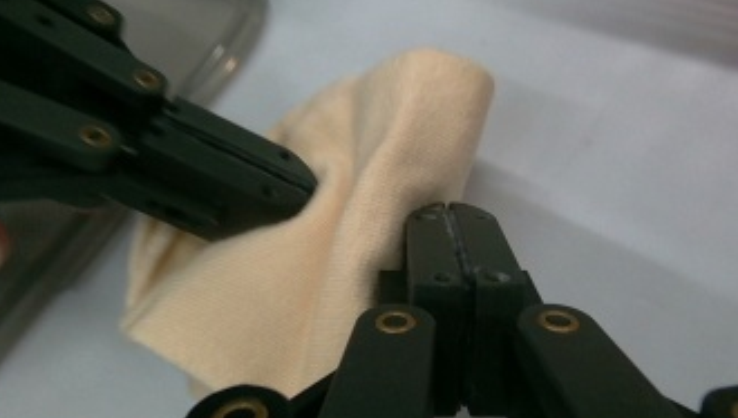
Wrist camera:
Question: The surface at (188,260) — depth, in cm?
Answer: Looks like 11.2 cm.

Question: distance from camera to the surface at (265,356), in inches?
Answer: The depth is 3.7 in.

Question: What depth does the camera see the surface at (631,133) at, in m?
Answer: The surface at (631,133) sits about 0.117 m away.

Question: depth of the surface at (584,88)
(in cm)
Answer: The depth is 12.7 cm.

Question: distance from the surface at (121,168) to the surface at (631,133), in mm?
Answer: About 119 mm apart.

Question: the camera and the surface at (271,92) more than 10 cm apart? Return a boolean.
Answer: True

